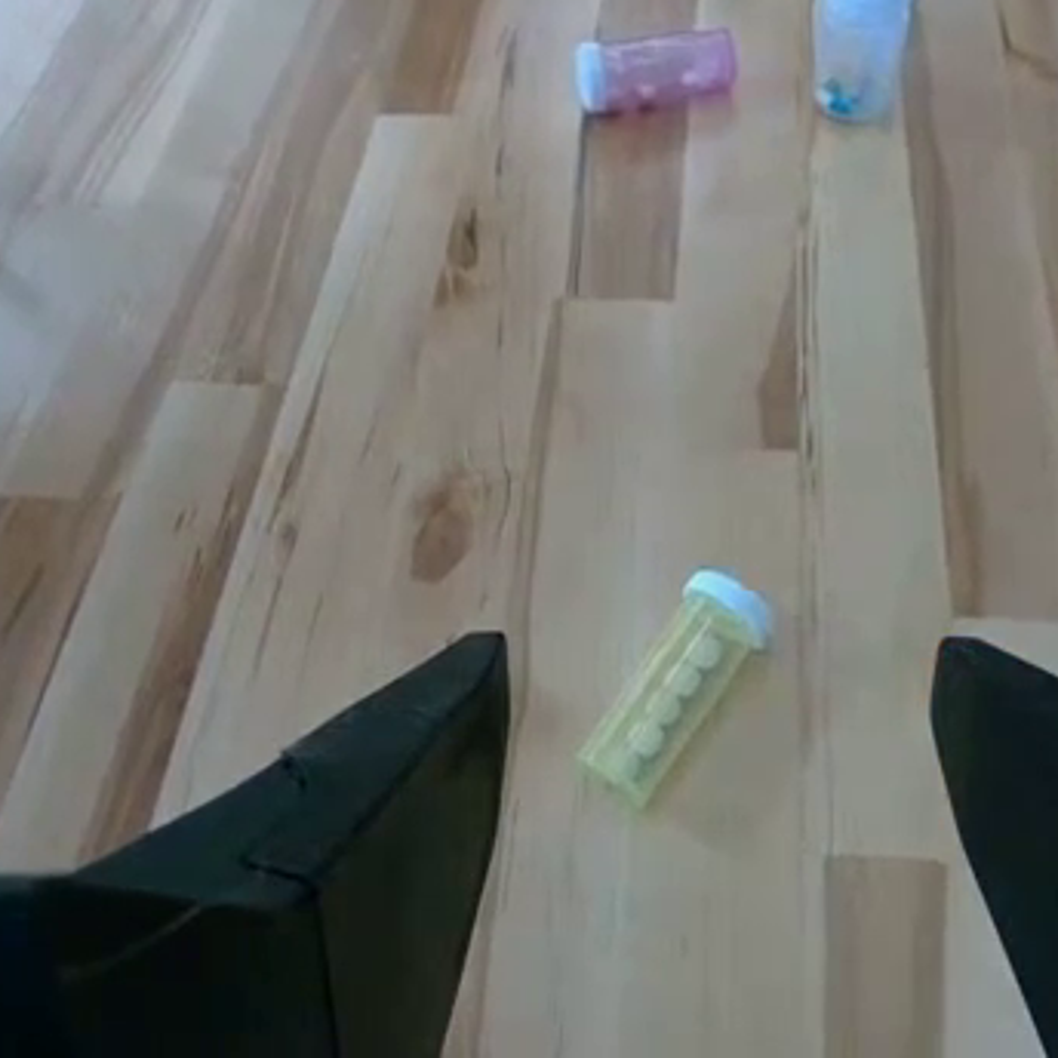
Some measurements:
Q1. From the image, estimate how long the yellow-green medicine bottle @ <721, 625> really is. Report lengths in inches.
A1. 2.6 inches

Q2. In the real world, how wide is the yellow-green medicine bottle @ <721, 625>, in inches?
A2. 0.9 inches

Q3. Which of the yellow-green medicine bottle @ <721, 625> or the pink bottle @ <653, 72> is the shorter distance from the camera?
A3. the yellow-green medicine bottle

